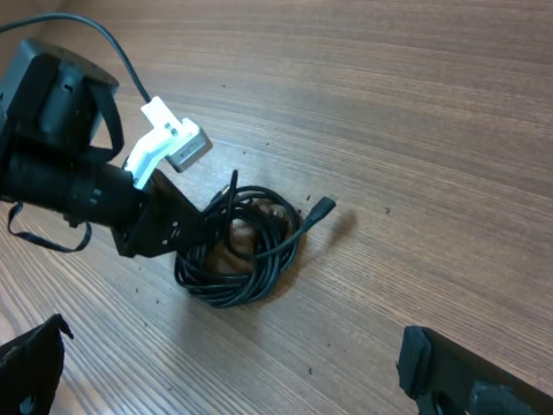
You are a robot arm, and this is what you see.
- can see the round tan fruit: Nope
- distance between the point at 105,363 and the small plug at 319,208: 29.0 cm
